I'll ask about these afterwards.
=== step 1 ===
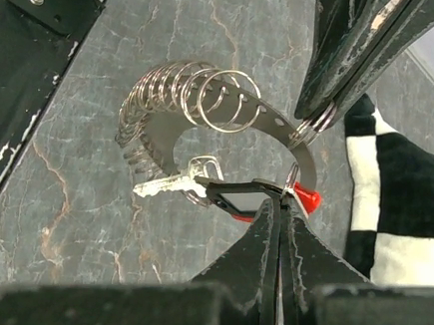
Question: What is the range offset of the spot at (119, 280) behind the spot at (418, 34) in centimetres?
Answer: 28.5

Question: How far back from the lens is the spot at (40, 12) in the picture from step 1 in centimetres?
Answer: 38.1

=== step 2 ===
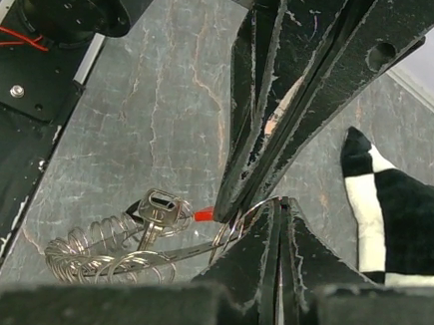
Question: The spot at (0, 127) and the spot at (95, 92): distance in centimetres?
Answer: 8.9

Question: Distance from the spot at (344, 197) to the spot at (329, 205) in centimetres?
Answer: 3.3

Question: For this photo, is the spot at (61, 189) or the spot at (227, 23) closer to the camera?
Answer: spot at (61, 189)

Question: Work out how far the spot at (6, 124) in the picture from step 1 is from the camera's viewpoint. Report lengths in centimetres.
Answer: 37.2

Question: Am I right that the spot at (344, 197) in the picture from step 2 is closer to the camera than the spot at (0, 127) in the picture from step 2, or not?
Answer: No

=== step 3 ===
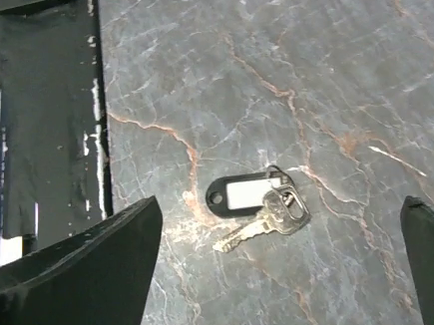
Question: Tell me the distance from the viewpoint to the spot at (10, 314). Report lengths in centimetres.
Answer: 7.5

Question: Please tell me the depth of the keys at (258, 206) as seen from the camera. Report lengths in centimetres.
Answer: 23.2

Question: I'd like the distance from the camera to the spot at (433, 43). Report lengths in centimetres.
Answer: 24.1

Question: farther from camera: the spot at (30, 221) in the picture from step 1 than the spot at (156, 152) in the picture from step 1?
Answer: Yes

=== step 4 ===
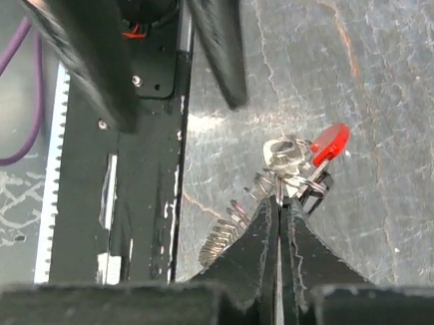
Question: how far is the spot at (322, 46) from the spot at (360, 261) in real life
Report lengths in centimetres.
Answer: 21.8

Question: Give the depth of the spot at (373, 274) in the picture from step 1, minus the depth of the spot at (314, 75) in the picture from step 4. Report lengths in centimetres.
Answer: 13.5

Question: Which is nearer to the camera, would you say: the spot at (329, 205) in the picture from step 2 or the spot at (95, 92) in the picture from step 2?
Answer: spot at (95, 92) in the picture from step 2

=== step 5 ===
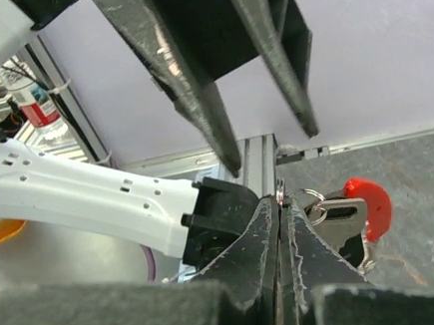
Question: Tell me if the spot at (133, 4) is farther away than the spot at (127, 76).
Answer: No

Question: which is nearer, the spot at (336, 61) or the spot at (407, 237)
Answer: spot at (407, 237)

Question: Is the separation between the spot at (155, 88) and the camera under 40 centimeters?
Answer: No

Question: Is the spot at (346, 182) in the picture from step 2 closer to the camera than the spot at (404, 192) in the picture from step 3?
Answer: No

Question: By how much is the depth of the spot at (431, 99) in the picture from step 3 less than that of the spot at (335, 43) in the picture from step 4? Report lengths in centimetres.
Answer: 19.6

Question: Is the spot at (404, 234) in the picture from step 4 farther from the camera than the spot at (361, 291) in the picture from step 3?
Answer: Yes

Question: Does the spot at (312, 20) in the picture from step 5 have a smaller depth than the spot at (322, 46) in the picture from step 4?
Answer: No

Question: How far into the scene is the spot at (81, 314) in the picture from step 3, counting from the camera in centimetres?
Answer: 9.8

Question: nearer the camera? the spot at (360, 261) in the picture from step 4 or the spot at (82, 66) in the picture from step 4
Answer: spot at (82, 66) in the picture from step 4

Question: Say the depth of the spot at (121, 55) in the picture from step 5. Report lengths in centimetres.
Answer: 67.4

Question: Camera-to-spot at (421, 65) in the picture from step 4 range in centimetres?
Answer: 41.2

